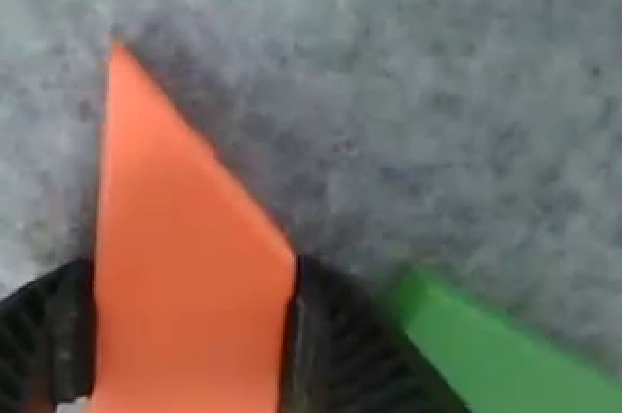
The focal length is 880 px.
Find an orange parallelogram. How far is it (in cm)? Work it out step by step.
Position in the image: (194, 263)
Edge pixels: (96, 301), (283, 314)
Size in pixels = √((283 − 96)² + (314 − 301)²) = 187 px
Actual size ≈ 2.4 cm
Distance = focal length × actual size / size in pixels = 880 × 2.4 / 187 = 11.3 cm
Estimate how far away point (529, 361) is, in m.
0.114
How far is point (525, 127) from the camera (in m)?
0.113
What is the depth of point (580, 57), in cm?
11.1
